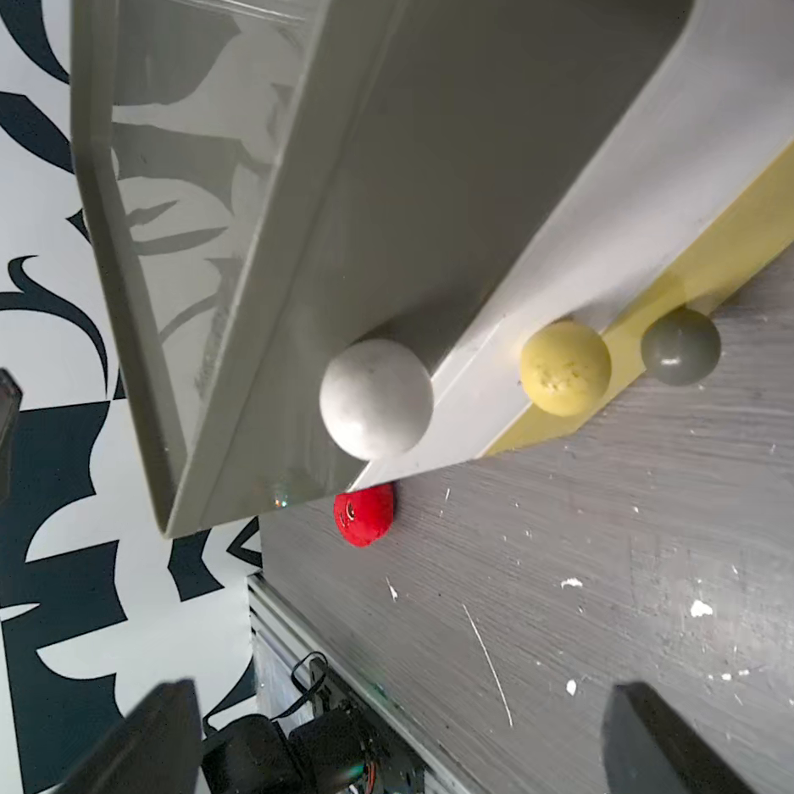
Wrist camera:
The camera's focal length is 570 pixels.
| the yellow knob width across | 2.8 centimetres |
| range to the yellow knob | 17.8 centimetres |
